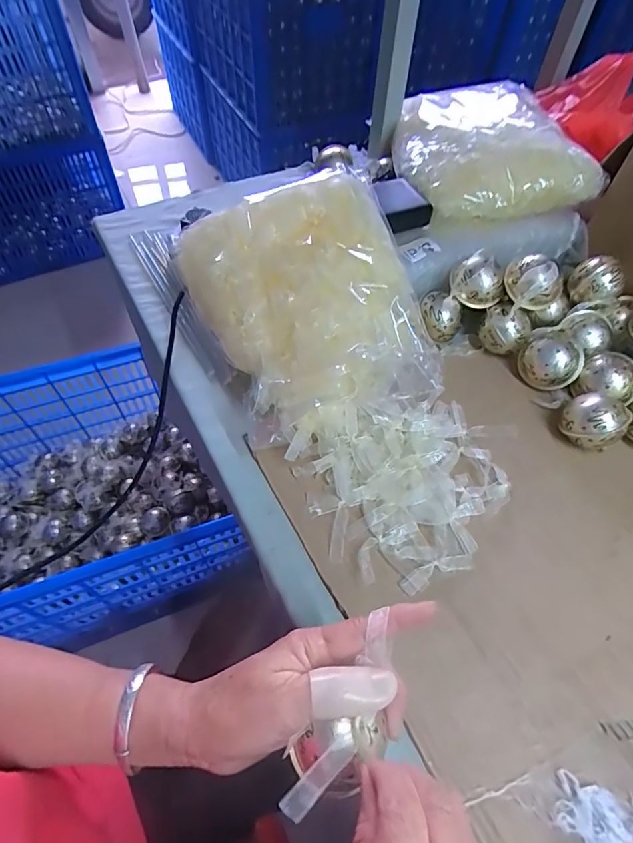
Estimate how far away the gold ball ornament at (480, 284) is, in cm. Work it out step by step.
Edge pixels: (478, 251), (478, 309)
True size ≈ 6.4 cm
Size in pixels = 309 - 251 = 58 px
Focal length ≈ 460 px
Depth = focal length × true size / size in pixels = 460 × 6.4 / 58 = 50.8 cm
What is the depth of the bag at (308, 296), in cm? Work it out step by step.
Edge pixels: (212, 214), (305, 448)
True size ≈ 24.1 cm
Size in pixels = √((305 - 212)² + (448 - 214)²) = 252 px
Depth = focal length × true size / size in pixels = 460 × 24.1 / 252 = 44.0 cm
